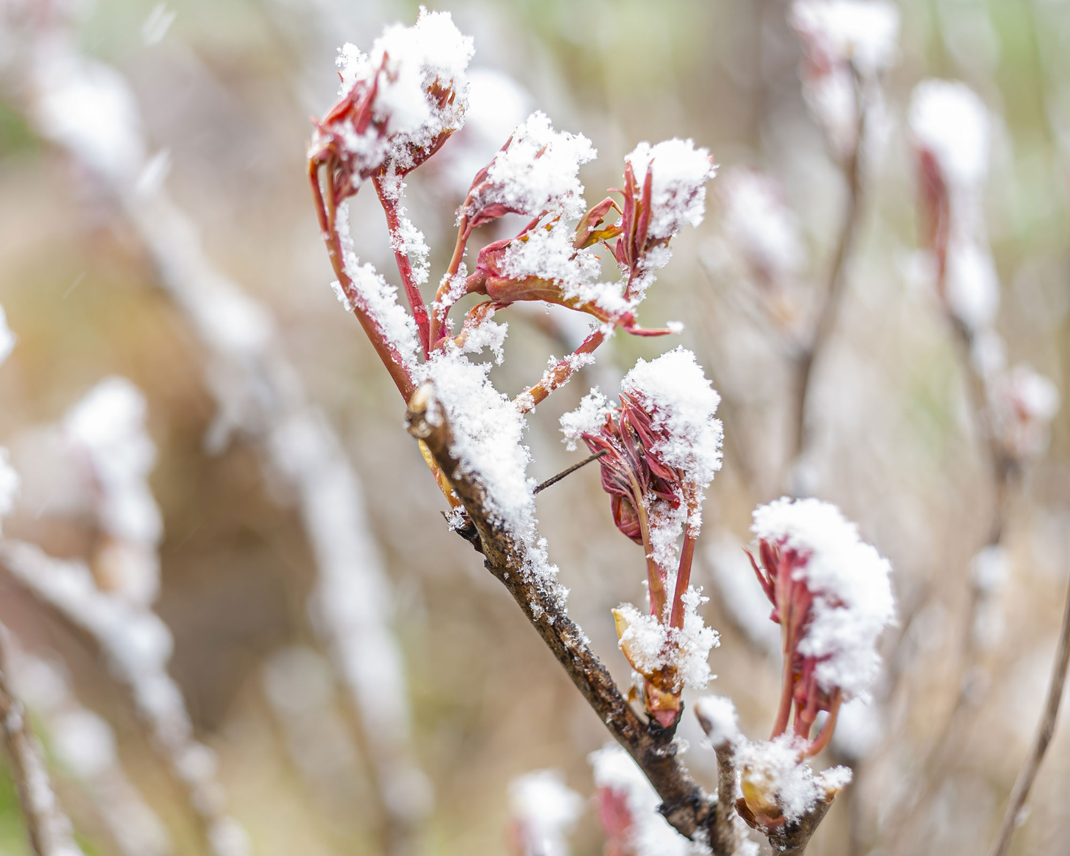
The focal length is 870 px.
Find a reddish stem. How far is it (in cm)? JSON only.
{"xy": [346, 282], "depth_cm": 15.8}
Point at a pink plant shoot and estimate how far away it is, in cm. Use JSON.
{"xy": [658, 511], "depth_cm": 18.0}
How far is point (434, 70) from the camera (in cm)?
16.6
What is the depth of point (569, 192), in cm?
16.8
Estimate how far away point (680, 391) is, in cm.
17.3
